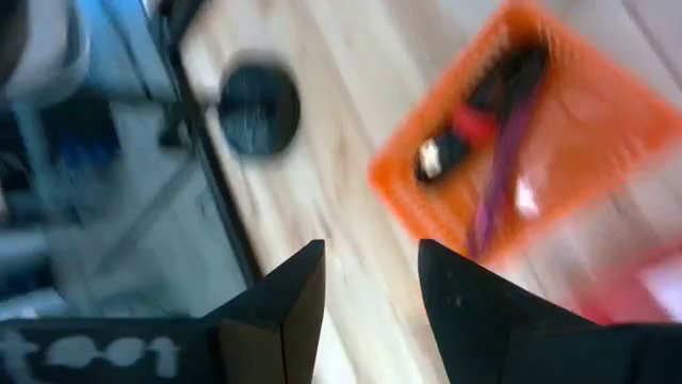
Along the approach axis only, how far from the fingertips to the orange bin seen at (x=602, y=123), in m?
0.127 metres
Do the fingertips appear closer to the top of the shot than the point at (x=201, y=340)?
Yes
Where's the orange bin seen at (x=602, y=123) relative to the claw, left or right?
Right
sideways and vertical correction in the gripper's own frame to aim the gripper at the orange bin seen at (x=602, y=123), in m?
0.156 metres right / 0.024 metres up
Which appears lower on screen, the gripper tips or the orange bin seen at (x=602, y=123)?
The gripper tips
